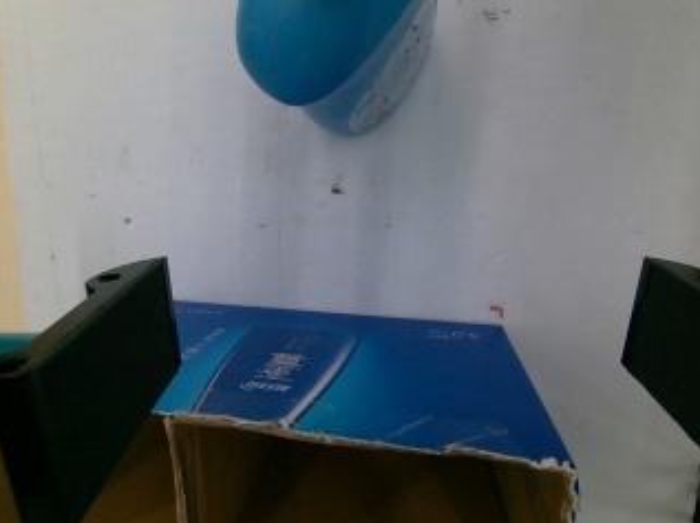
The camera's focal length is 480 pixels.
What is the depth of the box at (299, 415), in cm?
19.2
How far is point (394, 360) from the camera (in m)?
0.251
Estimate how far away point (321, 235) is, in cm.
32.9
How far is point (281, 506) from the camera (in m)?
0.282
